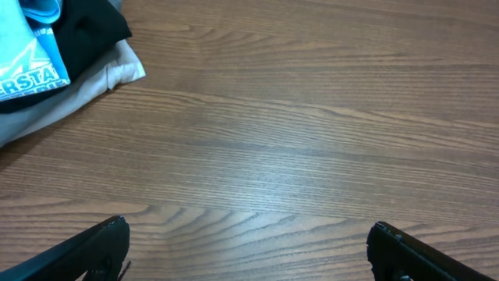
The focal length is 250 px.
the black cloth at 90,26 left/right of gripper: left
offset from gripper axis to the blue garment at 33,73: left by 20.0 cm, up by 2.6 cm
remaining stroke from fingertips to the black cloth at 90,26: 22.1 cm
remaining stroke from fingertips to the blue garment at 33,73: 16.4 cm
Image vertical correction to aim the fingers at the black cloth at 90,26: up
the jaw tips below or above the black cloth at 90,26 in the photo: below
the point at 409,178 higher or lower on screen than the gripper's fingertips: higher
